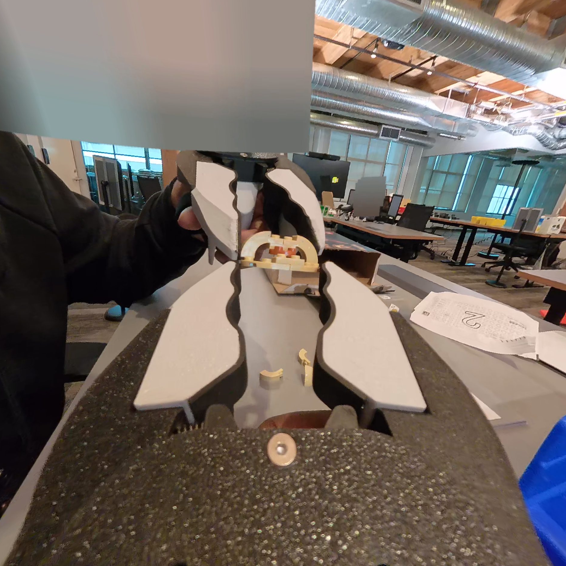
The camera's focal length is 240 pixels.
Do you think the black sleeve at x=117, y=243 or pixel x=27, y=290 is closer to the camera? Comparing how far the black sleeve at x=117, y=243 and pixel x=27, y=290 are from the camera, the nearer is pixel x=27, y=290.
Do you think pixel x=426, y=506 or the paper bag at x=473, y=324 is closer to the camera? Comparing how far pixel x=426, y=506 and the paper bag at x=473, y=324 are from the camera, the nearer is pixel x=426, y=506.
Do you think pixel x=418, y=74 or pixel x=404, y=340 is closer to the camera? Comparing how far pixel x=418, y=74 and pixel x=404, y=340 are from the camera, the nearer is pixel x=404, y=340.
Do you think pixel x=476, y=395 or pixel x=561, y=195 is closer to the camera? Comparing how far pixel x=476, y=395 and pixel x=561, y=195 are from the camera, the nearer is pixel x=476, y=395.
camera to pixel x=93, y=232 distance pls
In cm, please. Measured from the camera, pixel x=93, y=232 is 32.3 cm away.
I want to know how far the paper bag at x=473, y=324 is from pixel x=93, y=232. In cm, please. Pixel x=93, y=232 lies at a distance from the paper bag at x=473, y=324 of about 60.4 cm.
